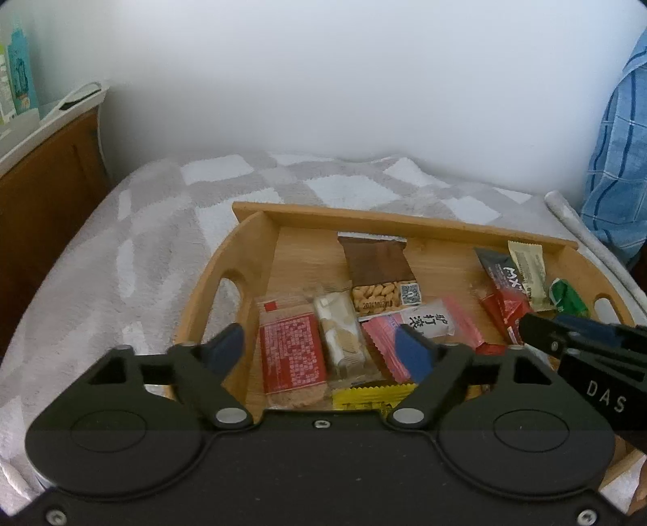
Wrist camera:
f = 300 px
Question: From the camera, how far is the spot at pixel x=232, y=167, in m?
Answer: 0.377 m

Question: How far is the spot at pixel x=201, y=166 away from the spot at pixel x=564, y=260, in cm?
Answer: 46.2 cm

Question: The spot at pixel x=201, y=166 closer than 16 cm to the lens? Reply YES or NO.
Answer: NO

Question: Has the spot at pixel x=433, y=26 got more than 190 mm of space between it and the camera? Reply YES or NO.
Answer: YES

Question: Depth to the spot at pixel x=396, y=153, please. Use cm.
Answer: 42.9 cm

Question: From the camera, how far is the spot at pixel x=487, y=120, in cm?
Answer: 37.3 cm

